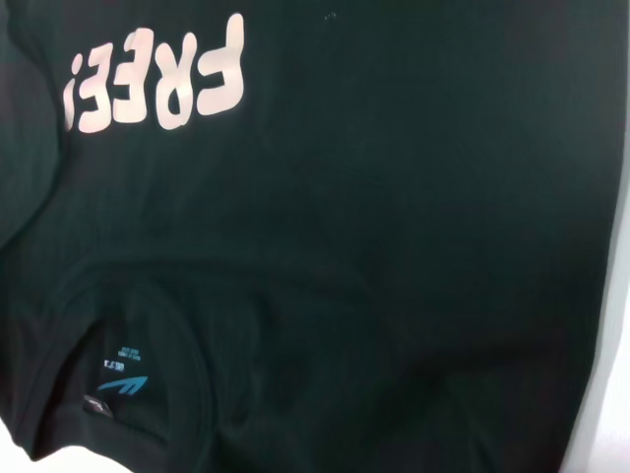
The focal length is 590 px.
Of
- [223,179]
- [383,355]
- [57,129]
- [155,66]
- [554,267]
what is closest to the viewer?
[554,267]

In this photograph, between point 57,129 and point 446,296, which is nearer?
point 446,296

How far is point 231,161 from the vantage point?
0.288 m

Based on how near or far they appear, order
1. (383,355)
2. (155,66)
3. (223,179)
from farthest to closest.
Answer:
(155,66), (223,179), (383,355)

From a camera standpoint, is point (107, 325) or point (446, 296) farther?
point (107, 325)

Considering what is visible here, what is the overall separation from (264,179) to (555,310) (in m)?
0.140

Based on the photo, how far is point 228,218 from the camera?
0.286 m

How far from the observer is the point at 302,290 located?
0.833 feet

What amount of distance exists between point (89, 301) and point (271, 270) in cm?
14.9

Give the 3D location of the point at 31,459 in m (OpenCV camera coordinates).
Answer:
(-0.184, 0.141, 0.383)

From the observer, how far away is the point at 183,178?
310 millimetres

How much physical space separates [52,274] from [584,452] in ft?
1.075

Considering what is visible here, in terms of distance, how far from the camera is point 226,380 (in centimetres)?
27.8

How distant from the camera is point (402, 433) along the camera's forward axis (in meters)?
0.219

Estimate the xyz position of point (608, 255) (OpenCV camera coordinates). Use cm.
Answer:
(8.6, 0.5, 18.0)

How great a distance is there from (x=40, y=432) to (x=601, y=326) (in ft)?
1.116

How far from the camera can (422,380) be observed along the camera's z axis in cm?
21.5

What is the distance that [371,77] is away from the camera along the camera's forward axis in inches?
9.41

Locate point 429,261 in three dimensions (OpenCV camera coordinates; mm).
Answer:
(40, 8, 217)

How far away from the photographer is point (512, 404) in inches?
7.66

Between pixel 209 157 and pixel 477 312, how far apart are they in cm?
15.9

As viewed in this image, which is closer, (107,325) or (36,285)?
(107,325)

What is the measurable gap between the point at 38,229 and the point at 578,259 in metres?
0.345
